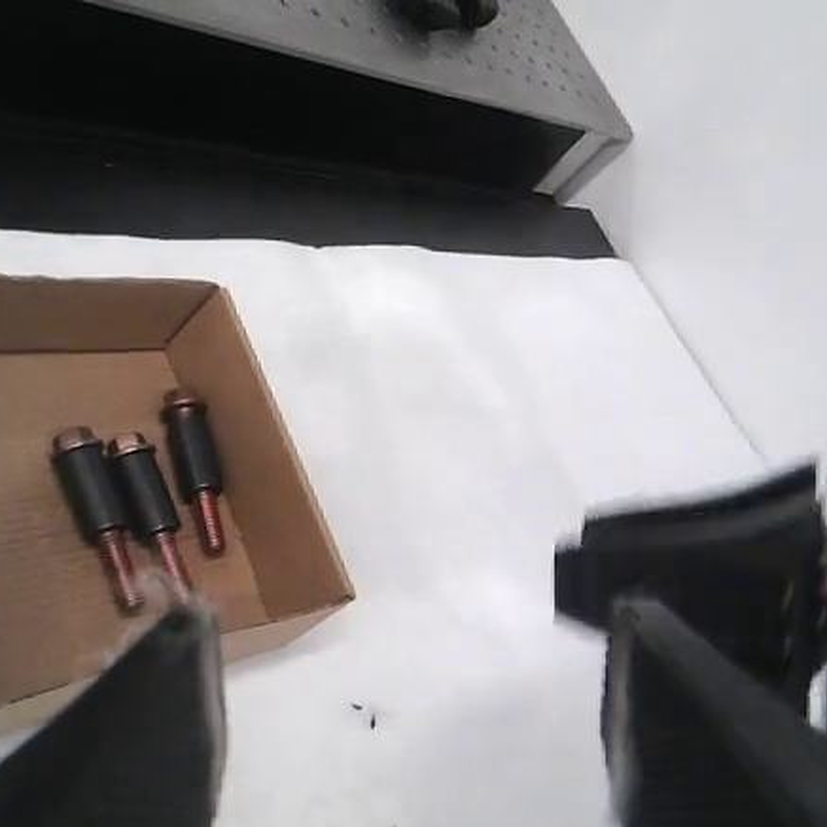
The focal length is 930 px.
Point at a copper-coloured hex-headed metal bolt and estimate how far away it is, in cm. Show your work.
Position in the image: (80, 464)
Endpoints: (68, 428), (131, 613)
Span in pixels = sqrt((131 - 68)**2 + (613 - 428)**2) = 195 px
Physical span ~ 7.5 cm
Depth = focal length * physical span / span in pixels = 930 * 7.5 / 195 = 35.8 cm
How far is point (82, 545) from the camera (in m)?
0.357
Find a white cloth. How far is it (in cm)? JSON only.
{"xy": [470, 398], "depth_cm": 55.5}
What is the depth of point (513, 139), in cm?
70.1
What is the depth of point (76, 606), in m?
0.343
